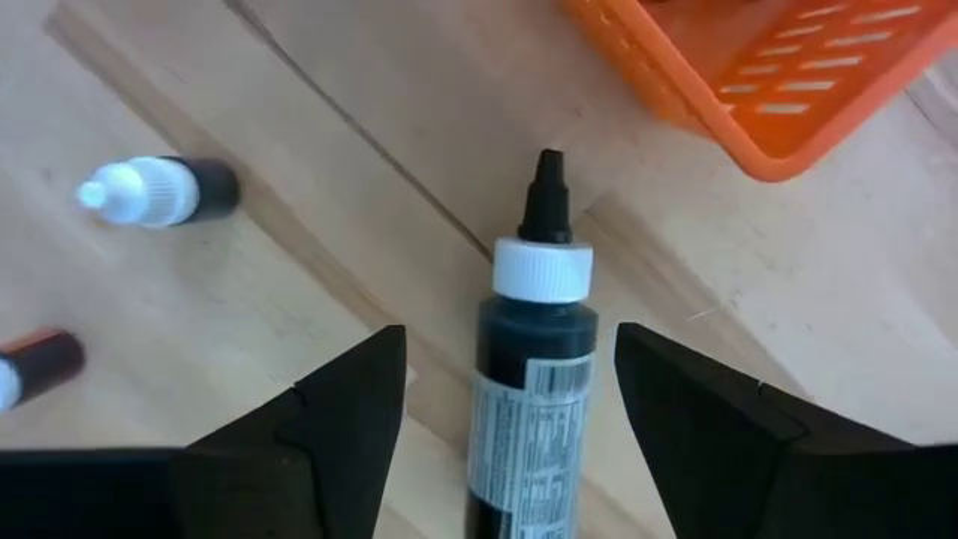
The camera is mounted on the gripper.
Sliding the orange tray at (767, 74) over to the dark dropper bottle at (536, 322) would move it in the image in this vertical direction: down.
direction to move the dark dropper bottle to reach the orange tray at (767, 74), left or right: right
